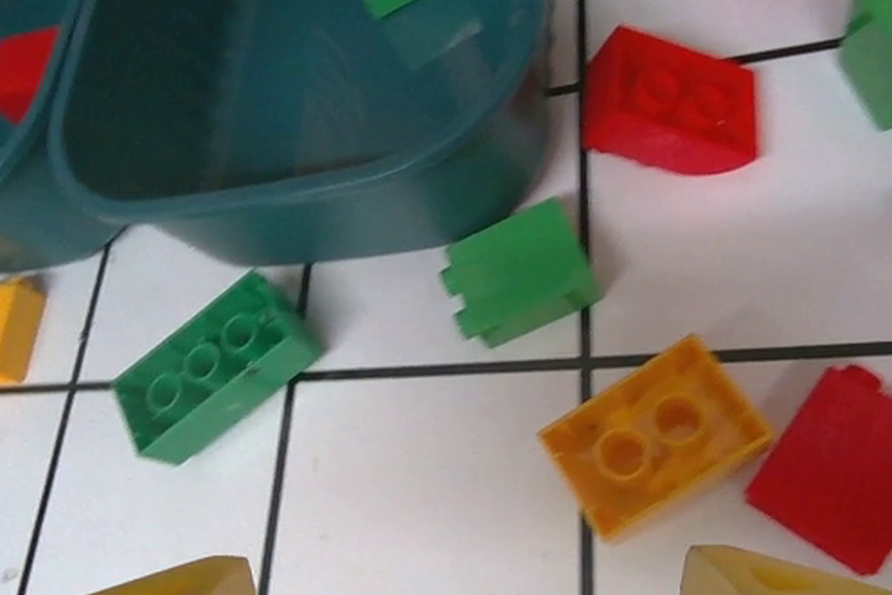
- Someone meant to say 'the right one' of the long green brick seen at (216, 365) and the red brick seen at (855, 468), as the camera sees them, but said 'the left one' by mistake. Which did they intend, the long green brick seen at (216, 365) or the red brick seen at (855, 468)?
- the red brick
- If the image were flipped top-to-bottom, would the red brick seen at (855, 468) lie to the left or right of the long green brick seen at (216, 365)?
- right
